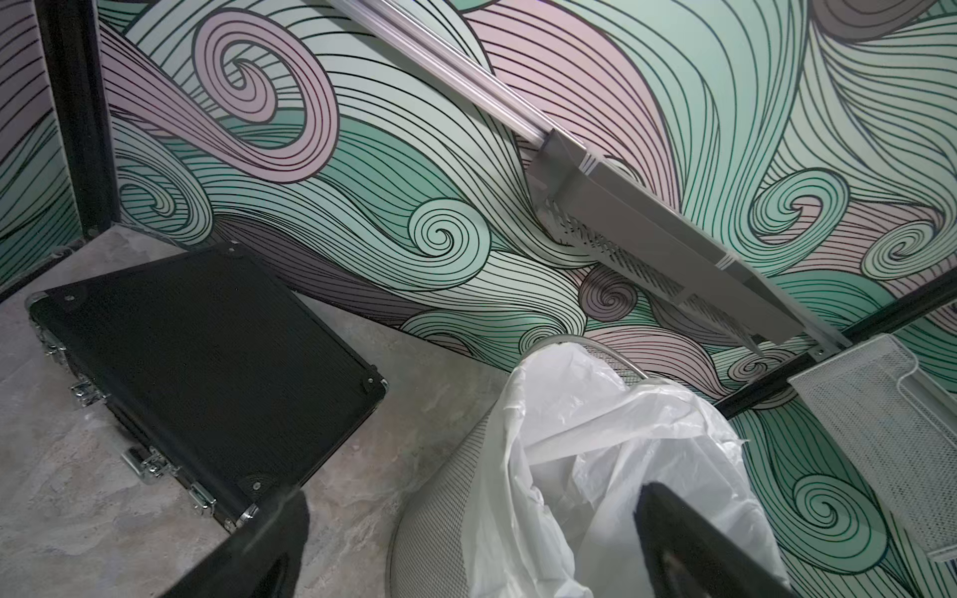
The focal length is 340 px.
Can you estimate how long the black case located at (234, 384) is in millimetres? Just the number.
Answer: 301
what depth is the black case located at (234, 384) at
Report lengths in millimetres. Just the number.
Answer: 355
